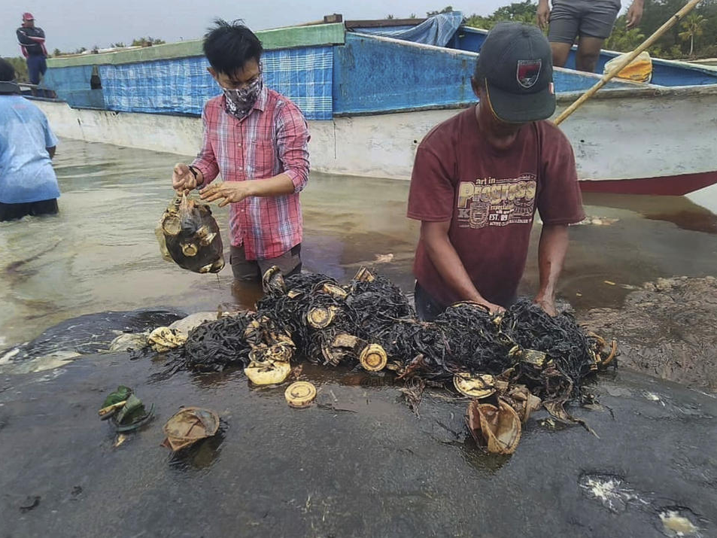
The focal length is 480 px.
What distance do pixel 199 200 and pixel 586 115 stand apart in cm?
589

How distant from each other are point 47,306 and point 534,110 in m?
4.50

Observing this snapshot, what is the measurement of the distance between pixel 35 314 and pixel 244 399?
332 centimetres

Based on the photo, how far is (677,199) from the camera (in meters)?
7.30

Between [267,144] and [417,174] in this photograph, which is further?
[267,144]

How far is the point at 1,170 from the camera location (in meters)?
6.59

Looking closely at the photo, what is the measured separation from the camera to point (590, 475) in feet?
5.38

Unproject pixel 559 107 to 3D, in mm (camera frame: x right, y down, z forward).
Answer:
(2874, -2313, 6880)

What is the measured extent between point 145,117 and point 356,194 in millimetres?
8519

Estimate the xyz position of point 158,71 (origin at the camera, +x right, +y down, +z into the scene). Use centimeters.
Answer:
(-510, -505, 1230)

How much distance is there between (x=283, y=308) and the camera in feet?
8.06

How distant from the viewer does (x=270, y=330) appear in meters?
2.38

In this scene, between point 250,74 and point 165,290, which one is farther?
point 165,290

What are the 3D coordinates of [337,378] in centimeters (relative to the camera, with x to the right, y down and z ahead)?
(-9, 48, 213)

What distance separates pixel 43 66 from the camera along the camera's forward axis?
16.5 meters

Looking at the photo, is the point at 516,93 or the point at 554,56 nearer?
the point at 516,93

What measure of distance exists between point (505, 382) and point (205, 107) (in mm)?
2742

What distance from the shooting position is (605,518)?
1491mm

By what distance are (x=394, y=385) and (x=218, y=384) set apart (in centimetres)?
79

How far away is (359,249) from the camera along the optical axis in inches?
230

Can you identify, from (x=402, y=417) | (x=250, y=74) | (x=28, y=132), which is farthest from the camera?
(x=28, y=132)

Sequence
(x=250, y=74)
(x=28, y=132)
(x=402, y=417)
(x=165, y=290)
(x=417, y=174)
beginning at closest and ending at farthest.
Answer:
(x=402, y=417) < (x=417, y=174) < (x=250, y=74) < (x=165, y=290) < (x=28, y=132)

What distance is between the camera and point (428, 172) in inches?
96.4
